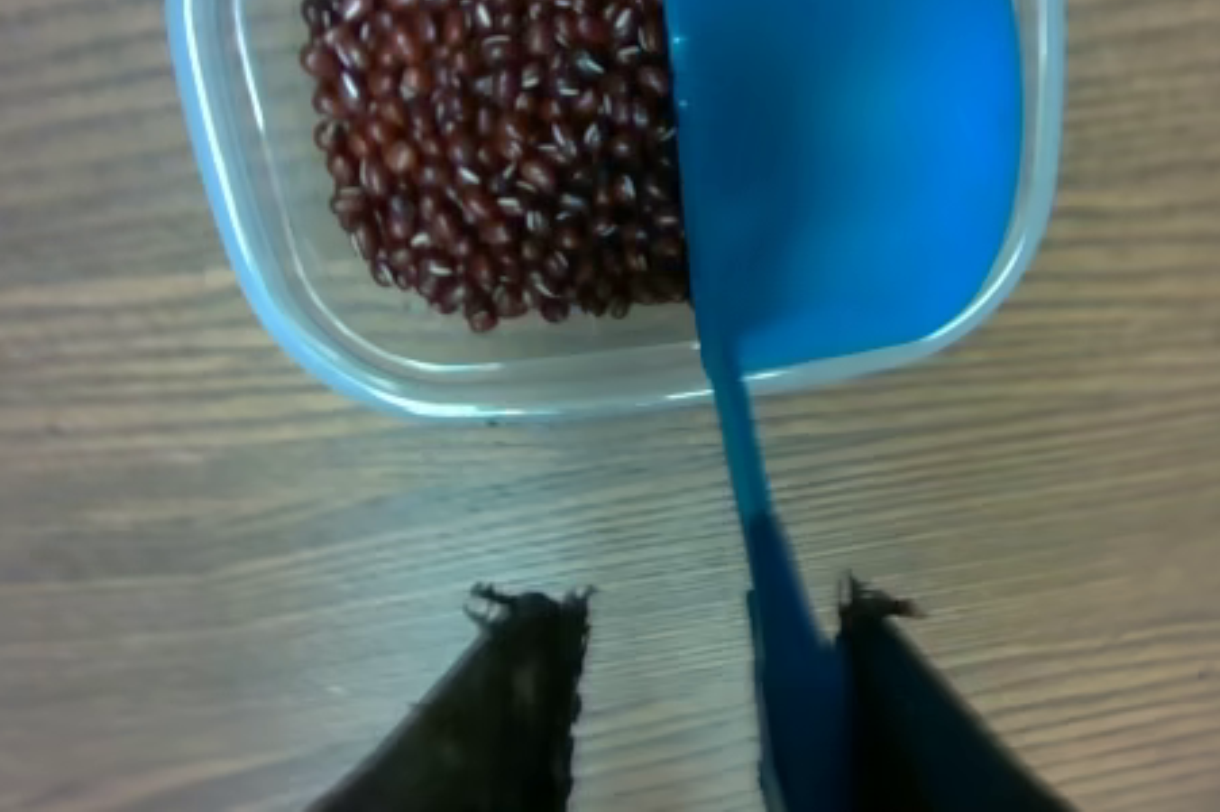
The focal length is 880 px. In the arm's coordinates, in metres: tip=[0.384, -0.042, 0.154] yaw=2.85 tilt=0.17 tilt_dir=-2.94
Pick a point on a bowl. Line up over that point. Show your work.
Bowl: at (534, 355)
Spot straight below the gripper: (645, 310)
Gap right in the image ≈ -0.025 m
Gap up in the image ≈ -0.010 m
Image right, in the arm's axes = (cos(yaw), sin(yaw)) = (cos(2.85), sin(2.85)) = (-0.958, 0.287)
Image up, in the arm's axes = (-sin(yaw), cos(yaw)) = (-0.287, -0.958)
Move = gap right × image right + gap up × image up = -0.025 × (-0.958, 0.287) + (-0.010) × (-0.287, -0.958) = (0.027, 0.002) m
Goal = tip + move = (0.384, -0.042) + (0.027, 0.002) = (0.411, -0.040) m
Distance to move = √(0.027² + 0.002²) = 0.027 m
Already lined up (within 0.02 m)? 0.027 ≥ 0.02, so no
